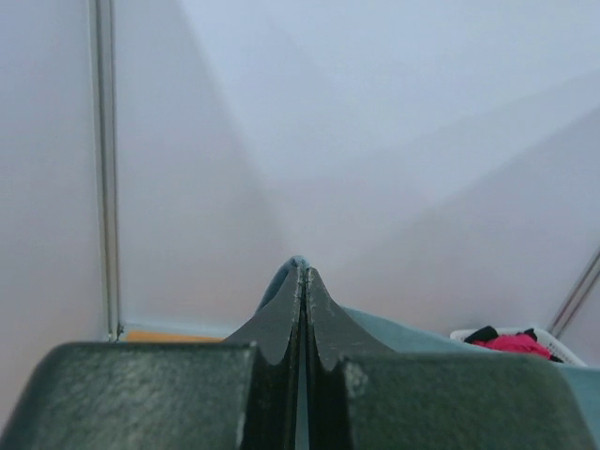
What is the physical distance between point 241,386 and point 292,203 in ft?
2.542

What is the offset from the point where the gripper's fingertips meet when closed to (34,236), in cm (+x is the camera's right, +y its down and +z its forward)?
(-39.2, -0.7, 37.2)

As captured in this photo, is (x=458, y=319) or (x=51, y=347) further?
(x=458, y=319)

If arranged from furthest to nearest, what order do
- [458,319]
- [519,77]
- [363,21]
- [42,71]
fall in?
[458,319] > [519,77] > [363,21] > [42,71]

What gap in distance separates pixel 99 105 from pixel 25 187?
238 mm

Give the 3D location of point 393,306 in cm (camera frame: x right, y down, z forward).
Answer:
(23.0, 20.7, 96.6)

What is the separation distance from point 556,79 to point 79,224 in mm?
962

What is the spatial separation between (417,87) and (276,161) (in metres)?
0.315

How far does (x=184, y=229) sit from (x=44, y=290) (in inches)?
11.60

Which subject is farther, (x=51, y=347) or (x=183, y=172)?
(x=183, y=172)

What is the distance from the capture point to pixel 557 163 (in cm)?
81.3

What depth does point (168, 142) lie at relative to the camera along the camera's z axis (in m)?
0.718

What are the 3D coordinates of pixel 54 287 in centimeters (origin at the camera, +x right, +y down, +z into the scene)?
(-41.9, 9.9, 60.2)

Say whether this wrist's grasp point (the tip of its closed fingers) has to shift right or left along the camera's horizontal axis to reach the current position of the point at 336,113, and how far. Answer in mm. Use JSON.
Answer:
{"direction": "right", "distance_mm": 60}

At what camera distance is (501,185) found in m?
0.826

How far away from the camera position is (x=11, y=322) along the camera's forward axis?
0.496 meters

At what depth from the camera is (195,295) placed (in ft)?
2.941

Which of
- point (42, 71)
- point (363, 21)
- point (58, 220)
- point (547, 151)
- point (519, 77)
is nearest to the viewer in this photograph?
point (42, 71)

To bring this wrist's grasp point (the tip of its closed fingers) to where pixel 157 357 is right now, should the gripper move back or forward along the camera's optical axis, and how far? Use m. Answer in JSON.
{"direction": "back", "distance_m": 0.117}

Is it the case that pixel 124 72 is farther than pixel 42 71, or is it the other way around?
pixel 124 72

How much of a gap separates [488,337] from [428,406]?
1.079 m

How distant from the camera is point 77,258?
66.6 centimetres

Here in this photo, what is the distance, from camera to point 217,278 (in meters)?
0.879

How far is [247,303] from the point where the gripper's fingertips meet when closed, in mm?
805

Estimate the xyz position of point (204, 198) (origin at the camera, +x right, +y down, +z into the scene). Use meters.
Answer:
(-0.216, -0.063, 0.780)

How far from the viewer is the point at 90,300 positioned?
75.5cm

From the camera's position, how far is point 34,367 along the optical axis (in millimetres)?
567
